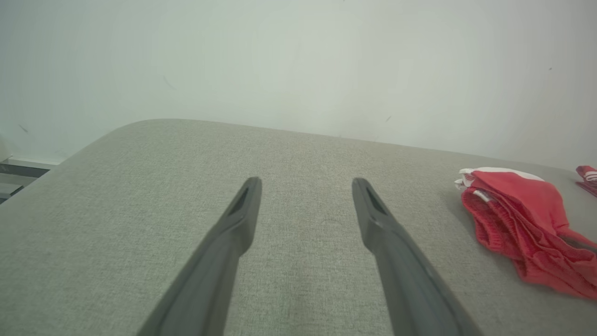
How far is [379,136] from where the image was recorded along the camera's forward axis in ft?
2.117

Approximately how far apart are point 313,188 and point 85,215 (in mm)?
246

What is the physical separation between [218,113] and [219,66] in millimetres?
118

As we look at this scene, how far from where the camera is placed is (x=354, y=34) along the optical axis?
51.2cm

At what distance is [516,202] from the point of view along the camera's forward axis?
219 mm

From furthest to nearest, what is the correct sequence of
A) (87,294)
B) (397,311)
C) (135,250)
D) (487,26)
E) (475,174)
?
(487,26) → (475,174) → (135,250) → (87,294) → (397,311)

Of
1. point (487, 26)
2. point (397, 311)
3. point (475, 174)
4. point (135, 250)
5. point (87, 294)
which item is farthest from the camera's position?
point (487, 26)

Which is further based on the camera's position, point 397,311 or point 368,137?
point 368,137

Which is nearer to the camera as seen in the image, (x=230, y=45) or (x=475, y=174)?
(x=475, y=174)

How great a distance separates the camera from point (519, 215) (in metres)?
0.206

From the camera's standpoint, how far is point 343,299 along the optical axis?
0.182m

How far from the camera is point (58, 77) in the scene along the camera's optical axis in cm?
54.0

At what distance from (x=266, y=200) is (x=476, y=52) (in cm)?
64.2

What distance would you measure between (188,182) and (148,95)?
1.492 feet

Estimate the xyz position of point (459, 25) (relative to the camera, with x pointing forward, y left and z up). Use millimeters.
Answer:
(502, -372, 355)

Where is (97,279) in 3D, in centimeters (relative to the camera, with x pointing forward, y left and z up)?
(17.0, 16.0, -8.1)

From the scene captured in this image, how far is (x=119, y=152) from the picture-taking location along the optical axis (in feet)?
1.051

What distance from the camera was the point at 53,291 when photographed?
0.519 feet

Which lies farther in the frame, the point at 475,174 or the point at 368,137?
the point at 368,137

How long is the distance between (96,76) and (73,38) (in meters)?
0.091

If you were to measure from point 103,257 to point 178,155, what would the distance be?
6.60 inches

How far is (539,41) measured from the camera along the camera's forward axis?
0.515 m

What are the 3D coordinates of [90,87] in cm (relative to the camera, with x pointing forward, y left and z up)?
(55.8, 54.0, 23.5)
